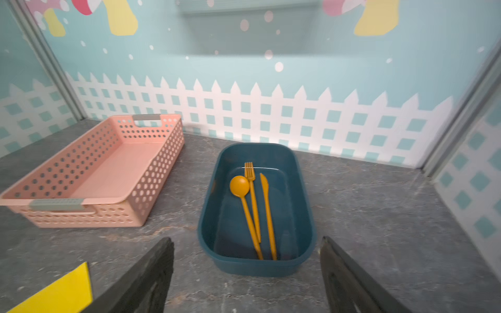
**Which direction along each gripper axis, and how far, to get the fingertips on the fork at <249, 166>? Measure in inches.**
Right 0.5in, down 5.4in, forward 11.8in.

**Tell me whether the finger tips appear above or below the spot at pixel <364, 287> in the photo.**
Above.

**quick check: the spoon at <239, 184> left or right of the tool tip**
Left.

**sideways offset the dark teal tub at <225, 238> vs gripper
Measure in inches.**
Left 1.3in.

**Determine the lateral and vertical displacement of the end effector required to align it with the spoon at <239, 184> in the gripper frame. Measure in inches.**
Left 0.4in, down 5.5in.

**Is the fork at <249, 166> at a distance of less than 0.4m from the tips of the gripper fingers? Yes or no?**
Yes.

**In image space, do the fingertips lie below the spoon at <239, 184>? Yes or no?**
Yes.

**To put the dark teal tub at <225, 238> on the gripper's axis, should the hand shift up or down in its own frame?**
Down.

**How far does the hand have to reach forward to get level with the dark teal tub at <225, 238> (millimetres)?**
141mm.

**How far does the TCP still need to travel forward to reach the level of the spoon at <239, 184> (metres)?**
0.237m.

